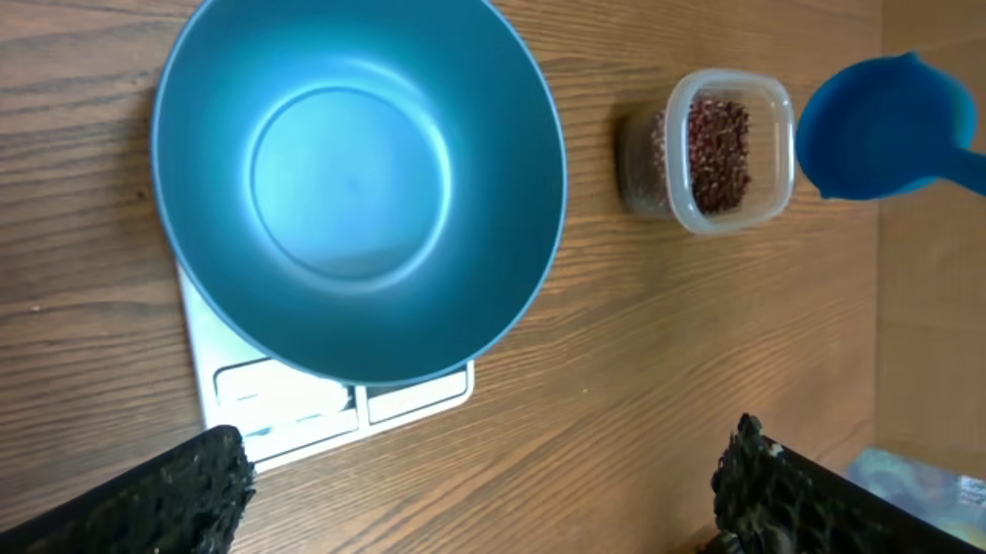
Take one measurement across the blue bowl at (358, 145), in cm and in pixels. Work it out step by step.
True span ≈ 16.5 cm
Opposite edges: (156, 192), (566, 192)
Span in pixels = 566 − 156 = 410 px
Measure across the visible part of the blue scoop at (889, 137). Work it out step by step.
True span ≈ 8.5 cm
Opposite edges: (886, 58), (892, 195)
Span in pixels = √((892 − 886)² + (195 − 58)²) = 137 px
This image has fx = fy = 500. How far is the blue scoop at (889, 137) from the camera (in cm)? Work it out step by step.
Depth = focal length × true span ÷ span in pixels = 500 × 8.5 ÷ 137 = 31.0 cm
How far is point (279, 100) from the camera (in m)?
0.22
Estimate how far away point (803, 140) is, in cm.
34.6
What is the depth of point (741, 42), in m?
0.50
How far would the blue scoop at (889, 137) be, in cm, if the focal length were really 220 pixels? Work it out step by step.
Depth = focal length × true span ÷ span in pixels = 220 × 8.5 ÷ 137 = 13.6 cm
